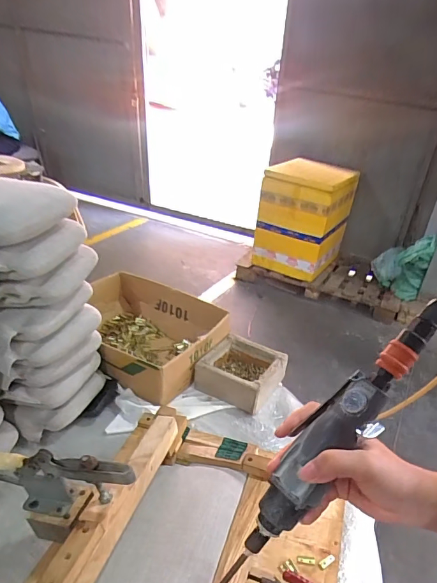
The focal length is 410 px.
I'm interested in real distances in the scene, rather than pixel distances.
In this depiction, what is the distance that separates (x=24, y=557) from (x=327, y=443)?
21.92 inches

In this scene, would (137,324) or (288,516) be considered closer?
(288,516)

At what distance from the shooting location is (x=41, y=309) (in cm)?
73.0

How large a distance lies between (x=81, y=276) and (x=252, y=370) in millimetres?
464

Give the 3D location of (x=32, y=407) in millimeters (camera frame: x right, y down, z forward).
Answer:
(-359, 239, 791)

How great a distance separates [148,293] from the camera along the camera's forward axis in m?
1.230

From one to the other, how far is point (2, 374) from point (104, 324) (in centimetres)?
44.8

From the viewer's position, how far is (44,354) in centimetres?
74.9

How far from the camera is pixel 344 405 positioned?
34.9 cm

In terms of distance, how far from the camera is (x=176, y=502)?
601 millimetres

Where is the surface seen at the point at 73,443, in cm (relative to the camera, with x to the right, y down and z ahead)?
(-29.1, 31.6, 79.3)

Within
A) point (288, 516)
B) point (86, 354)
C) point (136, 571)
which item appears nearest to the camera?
point (288, 516)

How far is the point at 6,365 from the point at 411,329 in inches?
25.89

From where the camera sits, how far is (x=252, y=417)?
2.885ft

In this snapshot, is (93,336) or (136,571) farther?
(93,336)

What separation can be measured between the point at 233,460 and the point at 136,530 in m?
0.213

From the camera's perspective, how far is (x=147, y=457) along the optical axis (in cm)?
62.1

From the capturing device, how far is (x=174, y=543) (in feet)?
1.742

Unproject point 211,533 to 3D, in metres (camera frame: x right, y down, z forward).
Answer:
(-0.013, 0.370, 0.550)

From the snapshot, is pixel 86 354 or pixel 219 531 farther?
pixel 86 354

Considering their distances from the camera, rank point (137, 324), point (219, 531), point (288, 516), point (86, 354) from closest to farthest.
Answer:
1. point (288, 516)
2. point (219, 531)
3. point (86, 354)
4. point (137, 324)

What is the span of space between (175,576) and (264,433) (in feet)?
1.323

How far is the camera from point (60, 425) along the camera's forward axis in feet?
2.657
